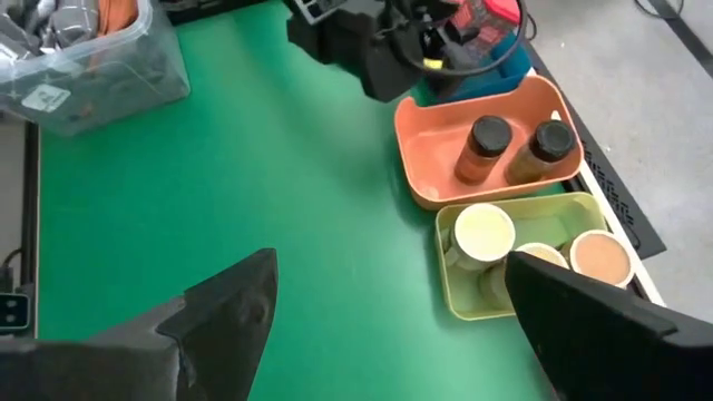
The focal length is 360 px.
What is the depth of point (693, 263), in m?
1.246
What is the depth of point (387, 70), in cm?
30.1
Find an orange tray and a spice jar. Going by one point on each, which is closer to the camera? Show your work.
Orange tray: pixel (431, 127), depth ~ 50.9 cm
Spice jar: pixel (488, 139), depth ~ 39.8 cm
Comparison: 39.8 < 50.9
Answer: spice jar
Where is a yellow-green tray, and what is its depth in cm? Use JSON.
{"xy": [553, 217], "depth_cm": 45.9}
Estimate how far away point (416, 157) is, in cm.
51.0
